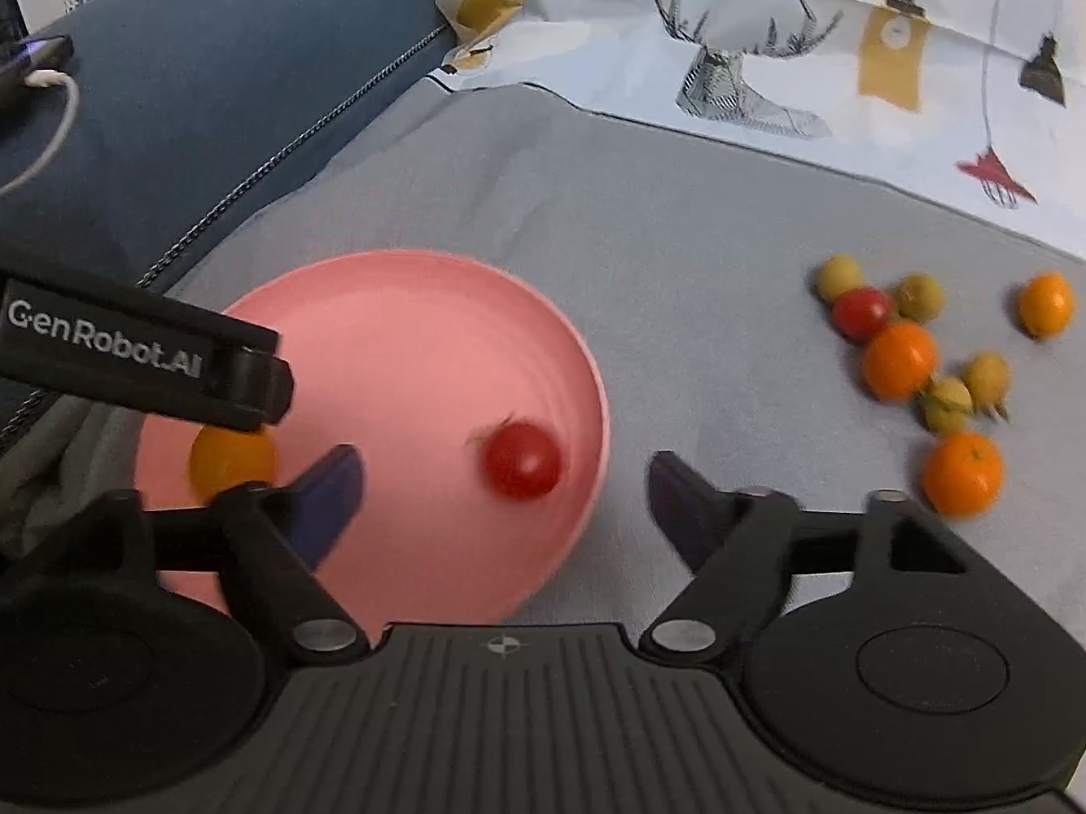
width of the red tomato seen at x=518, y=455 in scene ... 28 mm.
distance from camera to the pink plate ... 278 mm.
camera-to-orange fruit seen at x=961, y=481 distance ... 192 mm.
